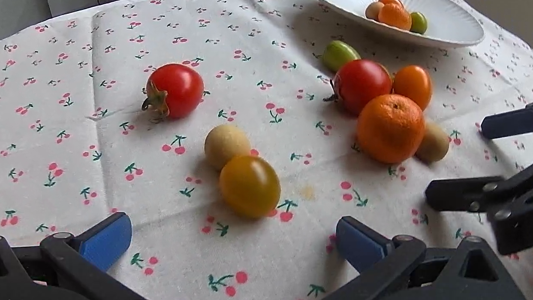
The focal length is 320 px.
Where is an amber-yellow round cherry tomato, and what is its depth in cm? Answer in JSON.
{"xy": [249, 184], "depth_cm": 14.8}
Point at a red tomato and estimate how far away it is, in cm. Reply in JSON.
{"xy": [173, 87], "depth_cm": 19.7}
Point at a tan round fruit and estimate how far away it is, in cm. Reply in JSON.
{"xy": [225, 141], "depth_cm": 17.0}
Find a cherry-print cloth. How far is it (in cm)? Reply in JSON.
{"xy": [40, 139], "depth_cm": 20.1}
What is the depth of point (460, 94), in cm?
23.5
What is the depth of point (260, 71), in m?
0.252
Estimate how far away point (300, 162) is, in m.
0.185
